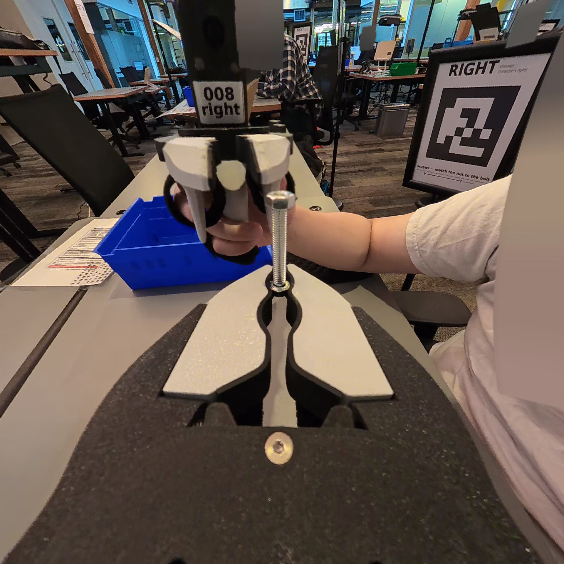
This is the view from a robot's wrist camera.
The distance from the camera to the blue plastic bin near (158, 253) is 397 millimeters.
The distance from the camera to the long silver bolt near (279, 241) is 101 millimeters.
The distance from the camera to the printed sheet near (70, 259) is 548 millimeters.
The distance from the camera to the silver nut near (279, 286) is 111 millimeters.
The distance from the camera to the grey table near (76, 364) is 352 millimeters.
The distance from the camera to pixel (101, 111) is 3804 millimeters.
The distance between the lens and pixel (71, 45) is 4897 millimeters.
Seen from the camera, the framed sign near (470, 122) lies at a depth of 552 millimeters.
